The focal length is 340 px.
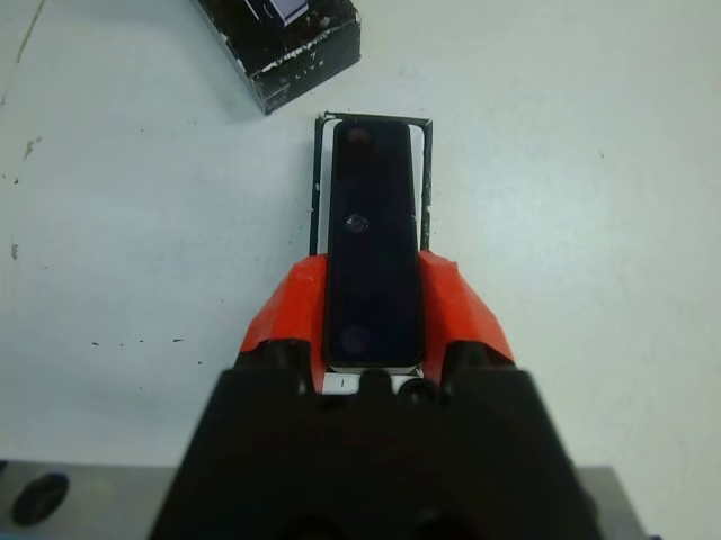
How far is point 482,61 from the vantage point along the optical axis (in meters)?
0.158

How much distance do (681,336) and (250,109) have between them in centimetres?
22.9

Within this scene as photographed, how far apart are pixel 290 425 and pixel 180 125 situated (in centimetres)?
15.5

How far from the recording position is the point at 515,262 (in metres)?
0.156

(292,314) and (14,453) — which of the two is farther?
(14,453)

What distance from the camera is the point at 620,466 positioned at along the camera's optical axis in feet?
0.511

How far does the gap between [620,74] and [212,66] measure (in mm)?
195

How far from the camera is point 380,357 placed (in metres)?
0.100

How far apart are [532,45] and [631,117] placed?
0.060 metres

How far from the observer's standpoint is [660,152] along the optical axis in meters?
0.162

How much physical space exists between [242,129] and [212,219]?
0.043m

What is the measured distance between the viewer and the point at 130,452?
144 mm

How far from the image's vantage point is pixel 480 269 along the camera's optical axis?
15.5 centimetres

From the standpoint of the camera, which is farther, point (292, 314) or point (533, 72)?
point (533, 72)

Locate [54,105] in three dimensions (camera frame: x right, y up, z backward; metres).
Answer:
(-0.144, 0.084, -0.147)

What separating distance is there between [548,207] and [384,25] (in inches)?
4.52

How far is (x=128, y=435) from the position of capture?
144mm

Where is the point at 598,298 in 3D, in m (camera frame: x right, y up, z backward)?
(0.107, -0.003, -0.158)

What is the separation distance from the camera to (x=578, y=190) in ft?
0.521

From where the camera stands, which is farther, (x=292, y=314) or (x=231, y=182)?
(x=231, y=182)

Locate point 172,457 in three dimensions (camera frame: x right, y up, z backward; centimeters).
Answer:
(-8.6, -7.2, -14.5)
